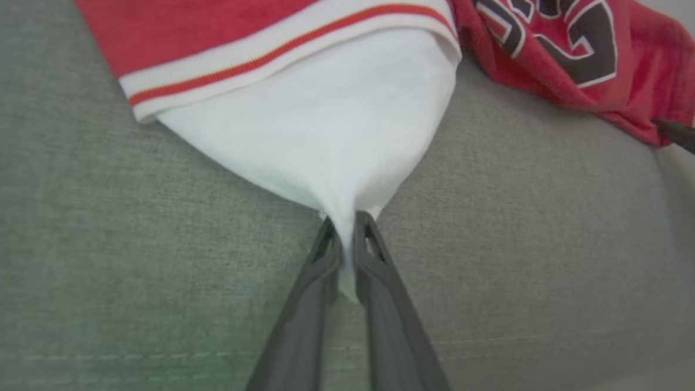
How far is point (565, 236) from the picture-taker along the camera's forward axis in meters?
0.15

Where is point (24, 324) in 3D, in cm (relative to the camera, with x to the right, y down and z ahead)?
(-8.6, 3.4, 6.9)

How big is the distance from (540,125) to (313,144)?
14.4 cm

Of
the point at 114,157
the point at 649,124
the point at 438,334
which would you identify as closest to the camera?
the point at 114,157

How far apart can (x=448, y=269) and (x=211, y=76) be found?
0.11 meters

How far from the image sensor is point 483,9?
0.13m

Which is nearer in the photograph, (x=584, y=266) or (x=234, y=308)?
(x=234, y=308)

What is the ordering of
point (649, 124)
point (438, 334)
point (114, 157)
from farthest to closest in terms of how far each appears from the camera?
point (649, 124), point (438, 334), point (114, 157)

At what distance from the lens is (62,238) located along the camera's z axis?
0.250 ft

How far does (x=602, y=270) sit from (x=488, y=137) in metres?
0.10

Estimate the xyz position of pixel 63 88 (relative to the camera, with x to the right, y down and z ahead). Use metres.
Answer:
(-0.093, -0.035, 0.087)

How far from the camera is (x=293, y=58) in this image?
94 millimetres

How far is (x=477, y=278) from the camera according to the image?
12.4 cm

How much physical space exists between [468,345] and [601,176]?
14.2cm

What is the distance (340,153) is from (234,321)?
6.3 cm

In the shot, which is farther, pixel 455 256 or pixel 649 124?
pixel 649 124

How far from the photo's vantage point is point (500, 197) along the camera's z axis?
135 millimetres

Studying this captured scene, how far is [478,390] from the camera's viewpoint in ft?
0.38

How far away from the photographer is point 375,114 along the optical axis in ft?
0.33

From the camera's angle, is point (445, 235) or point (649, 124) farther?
point (649, 124)

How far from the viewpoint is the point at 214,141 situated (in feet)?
0.29

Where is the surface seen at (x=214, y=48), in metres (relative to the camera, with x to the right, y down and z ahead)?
(-0.043, -0.048, 0.090)

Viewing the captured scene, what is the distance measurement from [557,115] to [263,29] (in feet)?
0.59
